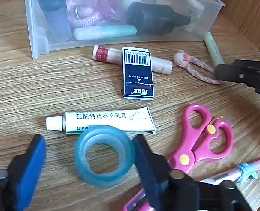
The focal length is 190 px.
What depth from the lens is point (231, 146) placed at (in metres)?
0.15

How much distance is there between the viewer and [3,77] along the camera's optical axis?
0.14 meters

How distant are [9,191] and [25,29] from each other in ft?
0.65

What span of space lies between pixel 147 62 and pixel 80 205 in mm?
133

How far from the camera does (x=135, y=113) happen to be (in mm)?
144

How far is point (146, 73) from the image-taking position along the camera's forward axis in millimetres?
168

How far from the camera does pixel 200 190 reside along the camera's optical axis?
7.6 centimetres

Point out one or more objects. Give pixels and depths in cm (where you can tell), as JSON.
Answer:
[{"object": "pen", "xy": [246, 168]}, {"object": "lip balm", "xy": [104, 54], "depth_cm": 17.4}, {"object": "blue tape roll", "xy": [104, 158], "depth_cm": 12.7}, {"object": "clear plastic bin", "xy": [120, 39]}, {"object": "pink scissors", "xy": [136, 207], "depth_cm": 10.7}, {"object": "dark Max staple box", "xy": [138, 72], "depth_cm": 16.7}]

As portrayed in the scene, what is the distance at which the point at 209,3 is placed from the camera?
0.666 feet

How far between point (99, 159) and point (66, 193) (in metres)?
0.03

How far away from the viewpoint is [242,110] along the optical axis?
0.20m

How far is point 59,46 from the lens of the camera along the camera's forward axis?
17.2cm

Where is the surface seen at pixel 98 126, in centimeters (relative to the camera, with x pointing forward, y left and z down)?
(12.0, 2.0, 1.4)

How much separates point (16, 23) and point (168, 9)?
0.634 feet

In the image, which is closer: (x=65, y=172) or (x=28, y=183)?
(x=28, y=183)

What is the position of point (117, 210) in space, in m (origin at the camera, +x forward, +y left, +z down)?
(0.108, 0.004, 0.069)

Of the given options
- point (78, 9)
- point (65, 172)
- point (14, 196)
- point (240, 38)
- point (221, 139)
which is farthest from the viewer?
point (240, 38)

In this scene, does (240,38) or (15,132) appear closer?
(15,132)
